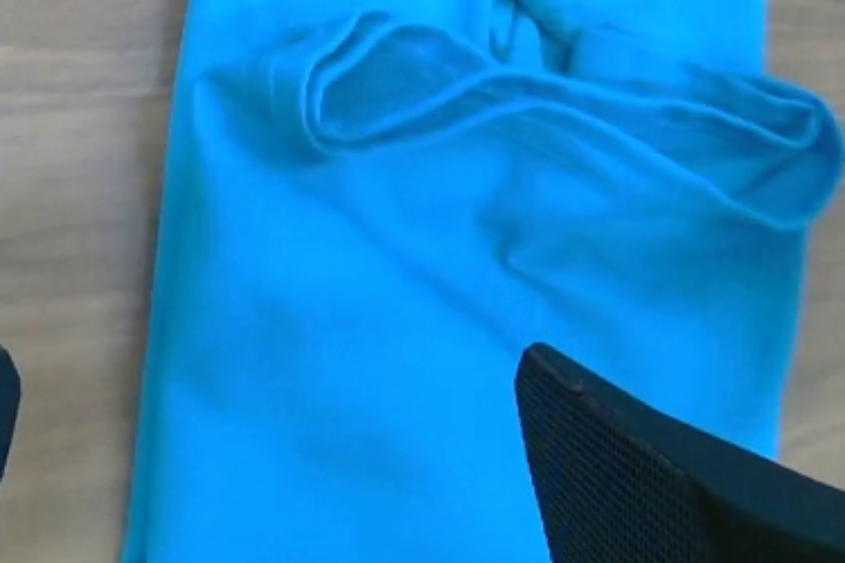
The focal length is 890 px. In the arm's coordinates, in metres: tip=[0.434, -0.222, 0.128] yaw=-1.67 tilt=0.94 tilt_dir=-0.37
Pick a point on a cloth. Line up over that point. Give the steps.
Cloth: pixel (481, 124)
Spot straight below the gripper: (152, 330)
Gap right in the picture ≈ 0.091 m
Gap up in the picture ≈ 0.058 m
Picture right, in the arm's axes = (cos(yaw), sin(yaw)) = (cos(-1.67), sin(-1.67)) = (-0.099, -0.995)
Picture up, in the arm's axes = (-sin(yaw), cos(yaw)) = (0.995, -0.099)
Move = gap right × picture right + gap up × picture up = 0.091 × (-0.099, -0.995) + 0.058 × (0.995, -0.099) = (0.049, -0.096) m
Goal = tip + move = (0.434, -0.222) + (0.049, -0.096) = (0.483, -0.318) m
Length of the move = √(0.049² + (-0.096)²) = 0.108 m
Lined up before moving (within 0.02 m)? 0.108 ≥ 0.02, so no
